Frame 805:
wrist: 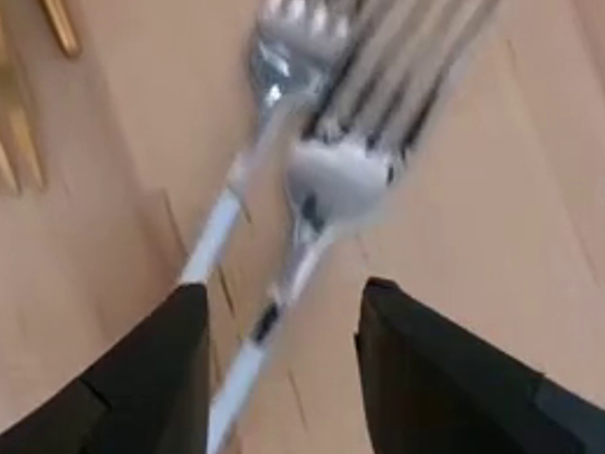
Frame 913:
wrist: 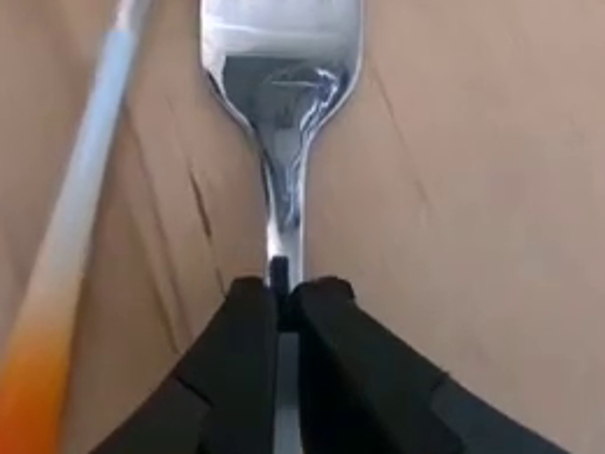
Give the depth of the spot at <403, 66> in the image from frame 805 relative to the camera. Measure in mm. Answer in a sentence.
It's 181 mm away.
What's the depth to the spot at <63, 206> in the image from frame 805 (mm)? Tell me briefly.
Approximately 166 mm.
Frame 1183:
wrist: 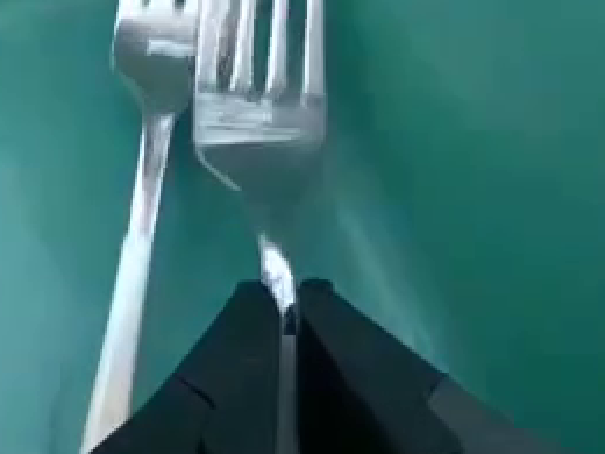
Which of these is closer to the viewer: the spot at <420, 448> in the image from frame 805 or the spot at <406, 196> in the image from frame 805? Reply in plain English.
Should be the spot at <420, 448> in the image from frame 805.
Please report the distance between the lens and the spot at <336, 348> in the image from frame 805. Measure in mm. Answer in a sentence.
It's about 175 mm away.
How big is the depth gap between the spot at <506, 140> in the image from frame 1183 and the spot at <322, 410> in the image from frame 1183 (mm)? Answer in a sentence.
It's 41 mm farther away.
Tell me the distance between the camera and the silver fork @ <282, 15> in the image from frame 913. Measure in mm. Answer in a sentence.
Its depth is about 113 mm.
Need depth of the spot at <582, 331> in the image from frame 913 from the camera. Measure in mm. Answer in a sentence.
Its depth is about 117 mm.
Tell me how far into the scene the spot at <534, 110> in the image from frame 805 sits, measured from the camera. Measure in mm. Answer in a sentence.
It's about 185 mm away.
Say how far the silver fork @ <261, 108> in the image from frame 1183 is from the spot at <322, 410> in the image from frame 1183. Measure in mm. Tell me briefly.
~66 mm
